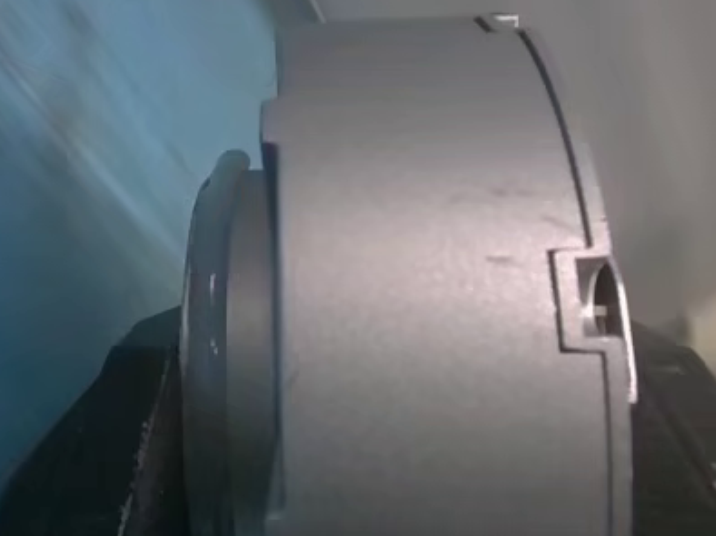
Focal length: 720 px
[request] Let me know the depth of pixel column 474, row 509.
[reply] 2.5 in
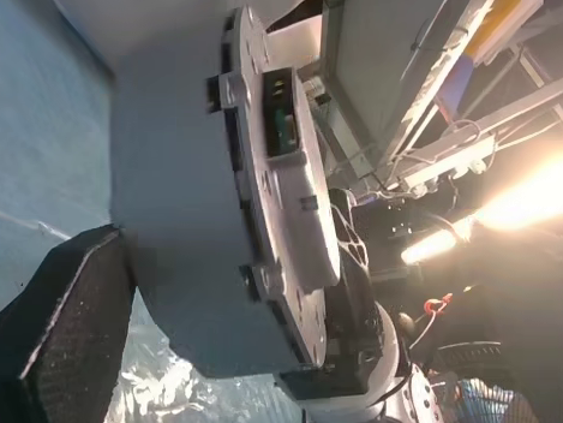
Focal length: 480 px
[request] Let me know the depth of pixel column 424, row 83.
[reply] 28.2 in
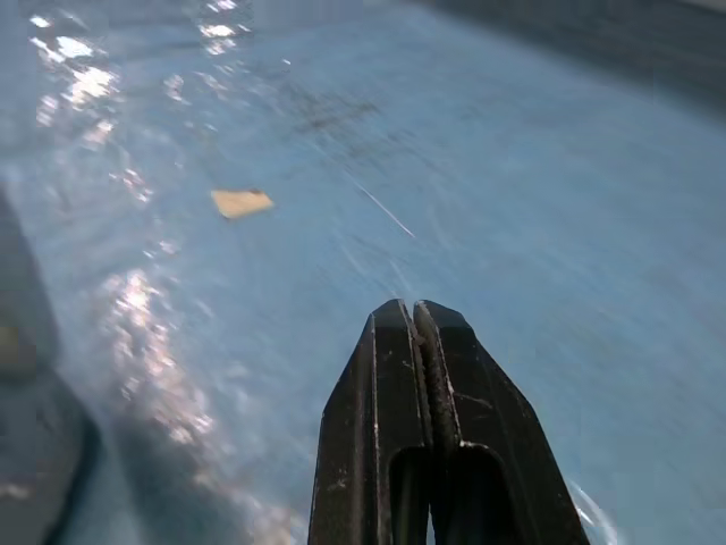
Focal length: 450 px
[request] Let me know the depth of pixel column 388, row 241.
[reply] 7.8 in
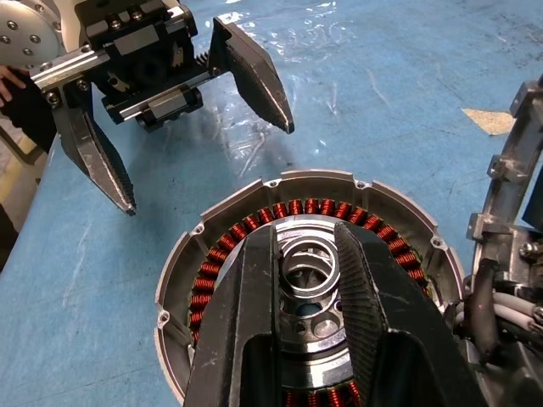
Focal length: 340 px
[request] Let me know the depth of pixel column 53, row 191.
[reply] 8.2 in
